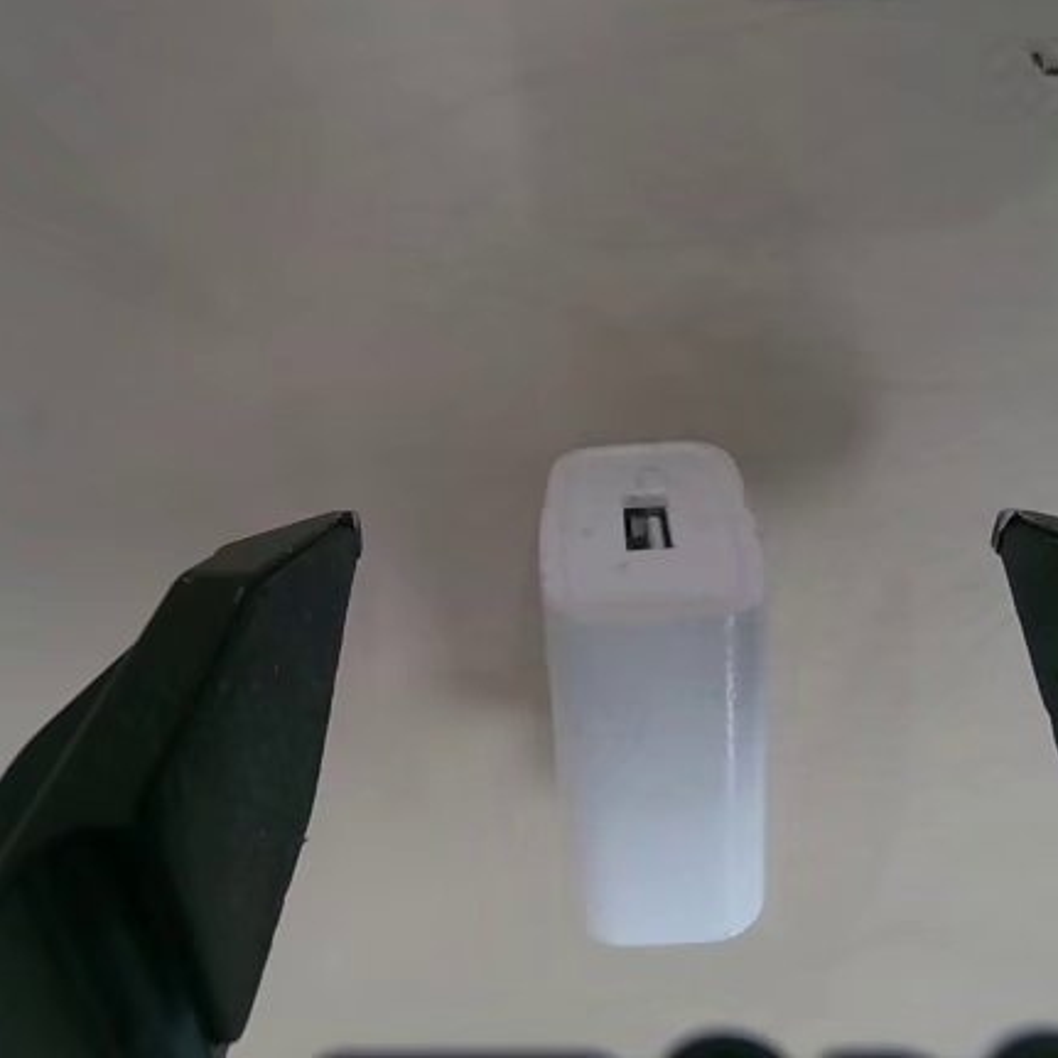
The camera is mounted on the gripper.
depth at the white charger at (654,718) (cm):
9.7
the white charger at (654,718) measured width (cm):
2.1
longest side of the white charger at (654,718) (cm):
5.7
